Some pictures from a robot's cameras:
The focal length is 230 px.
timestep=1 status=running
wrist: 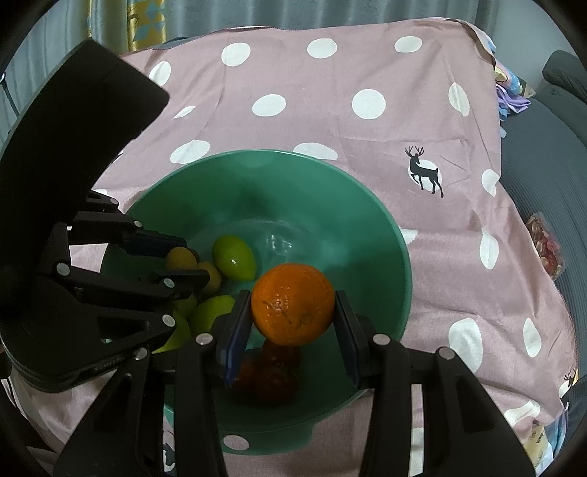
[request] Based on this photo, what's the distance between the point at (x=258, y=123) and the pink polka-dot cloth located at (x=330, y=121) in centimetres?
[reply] about 13.6 cm
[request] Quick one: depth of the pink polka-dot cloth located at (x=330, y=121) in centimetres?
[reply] about 38.3 cm
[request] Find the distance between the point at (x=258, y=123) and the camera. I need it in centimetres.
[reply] about 37.5 cm
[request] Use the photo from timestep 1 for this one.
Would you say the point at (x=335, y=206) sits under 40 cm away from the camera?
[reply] yes
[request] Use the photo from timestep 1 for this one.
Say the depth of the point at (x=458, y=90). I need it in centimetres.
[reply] about 27.1 cm
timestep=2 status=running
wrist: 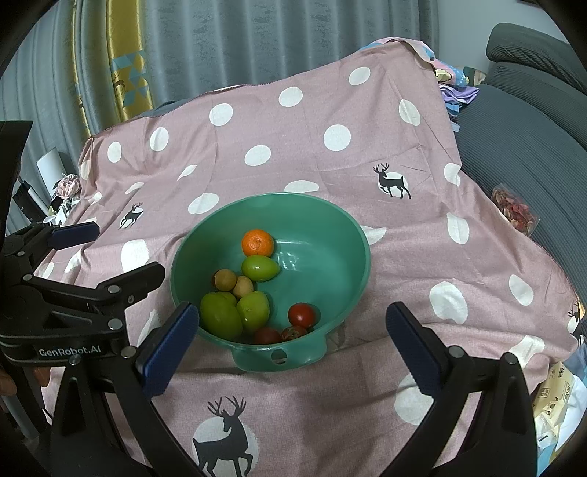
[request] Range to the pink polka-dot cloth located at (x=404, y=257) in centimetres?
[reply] about 30.1 cm
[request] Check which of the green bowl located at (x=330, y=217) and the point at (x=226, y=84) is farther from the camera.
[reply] the point at (x=226, y=84)
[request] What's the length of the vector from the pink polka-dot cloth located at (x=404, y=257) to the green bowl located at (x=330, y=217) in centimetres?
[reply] about 13.2 cm
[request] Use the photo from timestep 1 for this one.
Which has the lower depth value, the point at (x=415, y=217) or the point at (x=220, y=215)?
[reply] the point at (x=220, y=215)
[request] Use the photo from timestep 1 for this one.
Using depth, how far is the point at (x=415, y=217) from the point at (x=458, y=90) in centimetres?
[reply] about 29.5 cm
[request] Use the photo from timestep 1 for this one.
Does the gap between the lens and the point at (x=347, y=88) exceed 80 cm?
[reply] no
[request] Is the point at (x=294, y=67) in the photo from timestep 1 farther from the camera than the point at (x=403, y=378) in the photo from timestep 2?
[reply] yes
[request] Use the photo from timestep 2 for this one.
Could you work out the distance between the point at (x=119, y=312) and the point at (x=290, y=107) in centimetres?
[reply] about 59.2 cm
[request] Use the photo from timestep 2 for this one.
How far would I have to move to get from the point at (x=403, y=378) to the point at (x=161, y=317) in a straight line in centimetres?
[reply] about 27.0 cm
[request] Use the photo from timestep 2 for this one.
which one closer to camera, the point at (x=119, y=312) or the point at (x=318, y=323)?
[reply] the point at (x=119, y=312)
